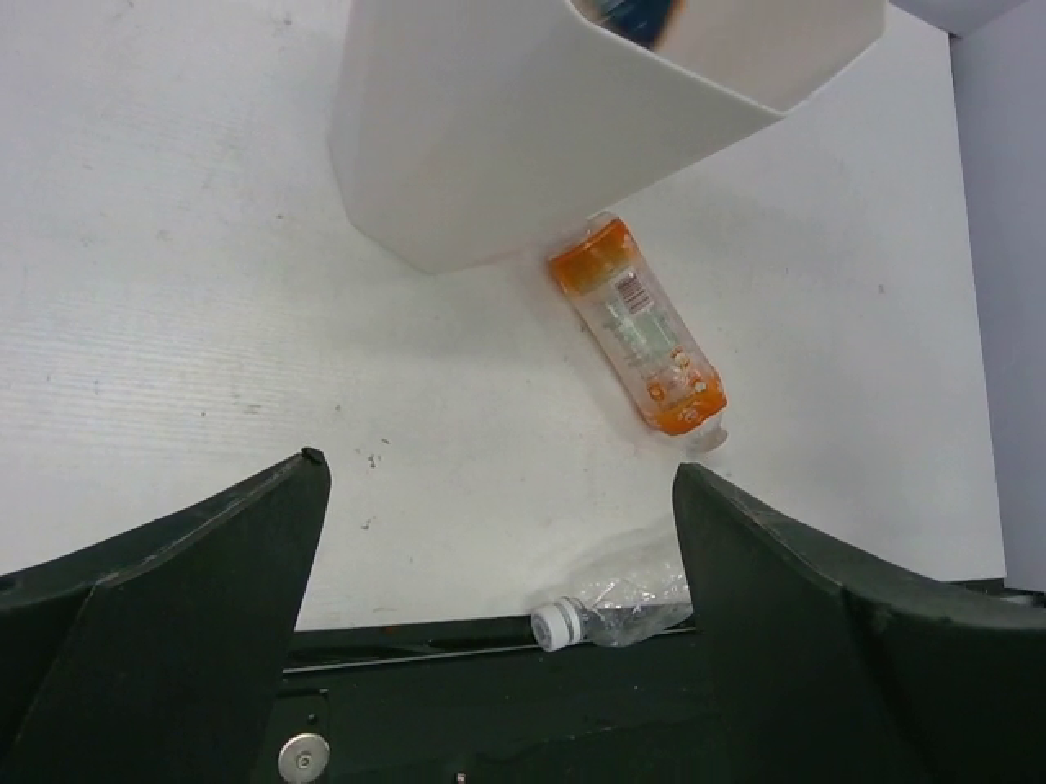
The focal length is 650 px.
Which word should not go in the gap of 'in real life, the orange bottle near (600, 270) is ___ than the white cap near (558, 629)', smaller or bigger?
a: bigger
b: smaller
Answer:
b
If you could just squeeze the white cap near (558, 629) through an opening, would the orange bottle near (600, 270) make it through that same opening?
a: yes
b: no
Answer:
b
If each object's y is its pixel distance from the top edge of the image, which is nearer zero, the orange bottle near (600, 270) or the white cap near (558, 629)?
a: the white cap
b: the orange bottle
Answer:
b
